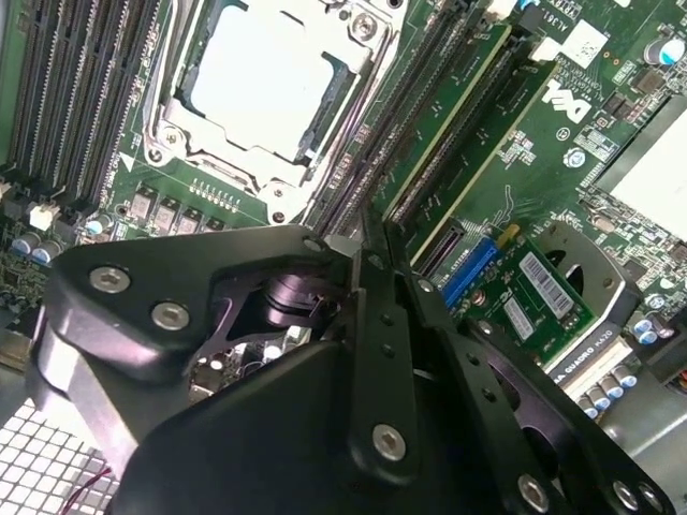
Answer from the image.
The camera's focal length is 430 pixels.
Depth comparison of the surface at 408,425 and the surface at 378,109: the farther is the surface at 378,109.
The range offset of the surface at 366,245 beyond the surface at 252,247 is 1.5 inches.
The surface at 86,56 is at a depth of 6.1 inches.
From where the picture was taken, the surface at 43,380 is about 3.0 inches away.
The estimated depth of the surface at 519,175 from the camera is 6.9 inches.
The estimated distance from the surface at 366,245 to the surface at 519,175 is 3.1 inches.
